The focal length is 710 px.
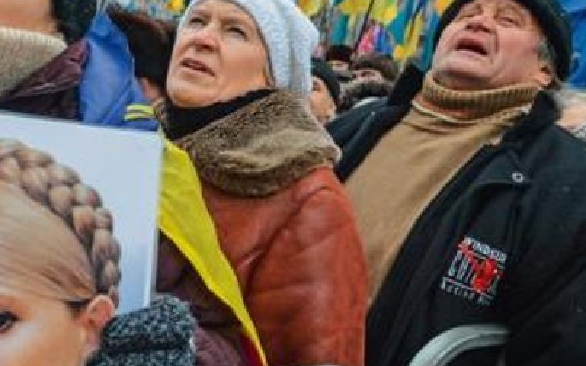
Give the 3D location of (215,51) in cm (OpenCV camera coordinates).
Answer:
(-21, -36, 192)

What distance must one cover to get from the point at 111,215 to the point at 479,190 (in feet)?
4.22

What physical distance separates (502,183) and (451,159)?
0.77ft

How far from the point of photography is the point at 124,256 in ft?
3.60

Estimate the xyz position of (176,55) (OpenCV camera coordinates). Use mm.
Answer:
(-330, -360, 1964)

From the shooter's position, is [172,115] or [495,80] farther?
[495,80]

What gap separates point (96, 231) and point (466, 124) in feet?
5.19

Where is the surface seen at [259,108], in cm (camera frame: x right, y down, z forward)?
(-9, -20, 185)

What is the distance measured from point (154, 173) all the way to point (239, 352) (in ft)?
1.79

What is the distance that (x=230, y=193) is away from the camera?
1743 millimetres

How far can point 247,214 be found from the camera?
1712 mm

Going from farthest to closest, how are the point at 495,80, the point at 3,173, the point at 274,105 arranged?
1. the point at 495,80
2. the point at 274,105
3. the point at 3,173

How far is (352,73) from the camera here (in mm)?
7032

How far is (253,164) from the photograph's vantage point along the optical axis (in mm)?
1689

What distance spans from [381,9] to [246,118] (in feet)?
48.0

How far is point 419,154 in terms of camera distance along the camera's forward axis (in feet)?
7.81

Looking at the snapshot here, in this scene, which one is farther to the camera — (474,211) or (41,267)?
(474,211)

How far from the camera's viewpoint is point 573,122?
352 cm

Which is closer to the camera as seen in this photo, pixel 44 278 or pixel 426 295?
pixel 44 278

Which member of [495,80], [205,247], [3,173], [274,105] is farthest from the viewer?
[495,80]

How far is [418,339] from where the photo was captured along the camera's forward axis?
6.71 ft

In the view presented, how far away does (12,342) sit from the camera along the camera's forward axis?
0.94 m

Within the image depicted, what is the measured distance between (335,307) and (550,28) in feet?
4.33
